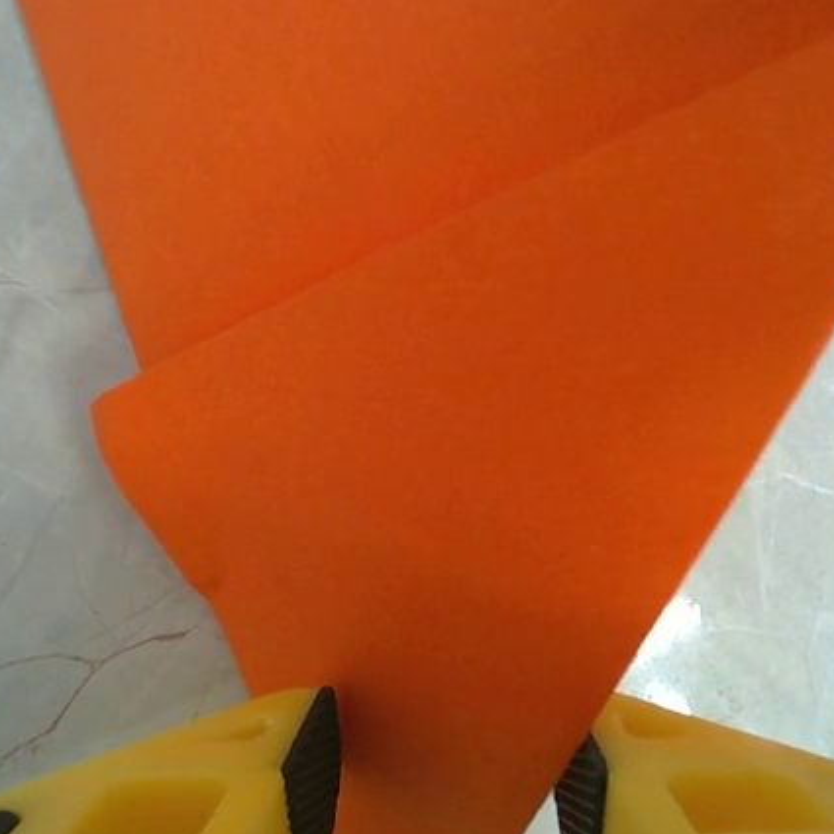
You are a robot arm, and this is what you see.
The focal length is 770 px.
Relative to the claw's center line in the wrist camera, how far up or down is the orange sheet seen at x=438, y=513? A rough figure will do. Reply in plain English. In the wrist view, the vertical jog that puts the tool tip in line with the orange sheet seen at x=438, y=513 is 3 cm up.
